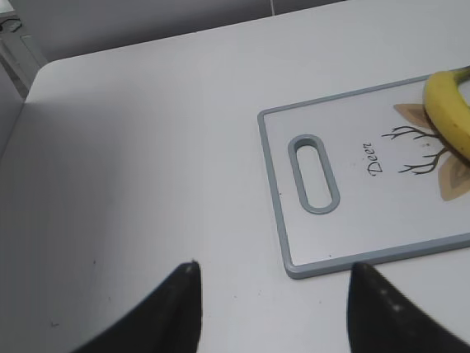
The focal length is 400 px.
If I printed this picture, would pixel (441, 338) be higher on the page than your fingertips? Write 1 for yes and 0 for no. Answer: 0
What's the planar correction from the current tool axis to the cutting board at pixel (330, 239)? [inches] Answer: right: 2.2, down: 4.1
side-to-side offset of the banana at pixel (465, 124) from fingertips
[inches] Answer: right: 7.3
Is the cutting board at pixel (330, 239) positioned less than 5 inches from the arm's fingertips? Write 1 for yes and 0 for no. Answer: 0
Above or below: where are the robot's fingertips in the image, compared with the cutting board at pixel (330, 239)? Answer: below
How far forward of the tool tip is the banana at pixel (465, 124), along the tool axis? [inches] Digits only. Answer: 11.0
